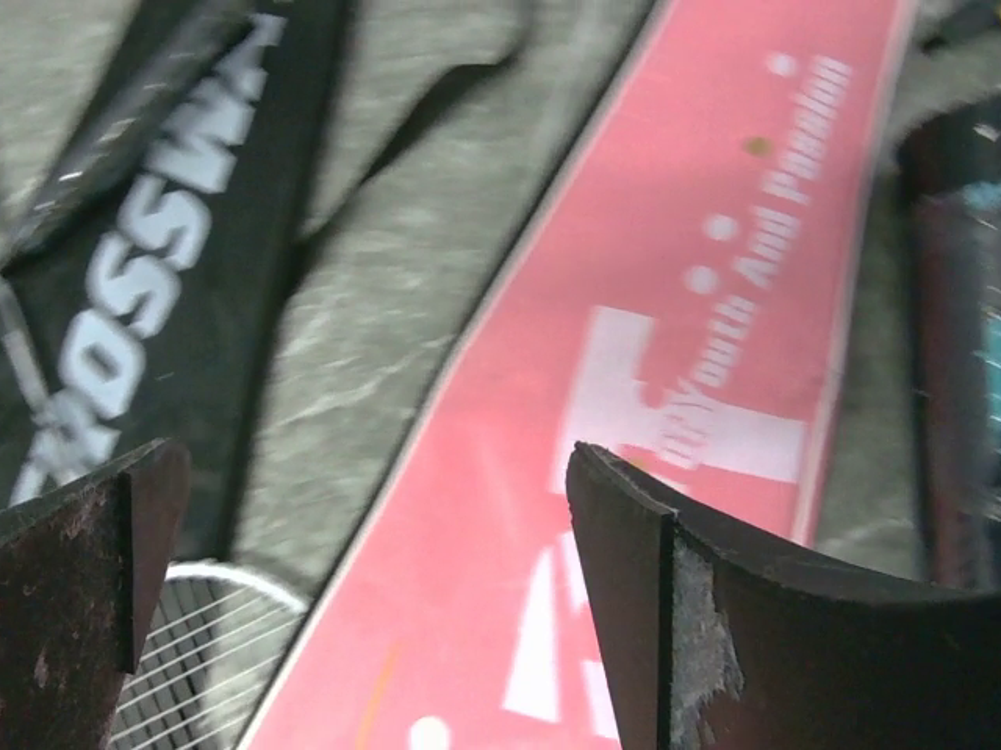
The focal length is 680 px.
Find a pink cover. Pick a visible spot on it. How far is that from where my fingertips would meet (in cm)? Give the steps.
Where the fingertips would meet: pixel (378, 457), depth ≈ 14.9 cm
Pink cover: pixel (652, 344), depth ≈ 29.7 cm
Ahead = object depth − fingertip depth = 29.7 − 14.9 = 14.8 cm
Right of the fingertips ≈ 11.4 cm
Down from the fingertips ≈ -3.1 cm
Total distance = √(ahead² + right² + down²) = √(14.8² + 11.4² + (-3.1)²) = 18.9 cm
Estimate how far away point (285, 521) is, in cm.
33.9
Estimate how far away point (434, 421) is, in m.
0.29
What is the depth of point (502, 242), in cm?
33.9
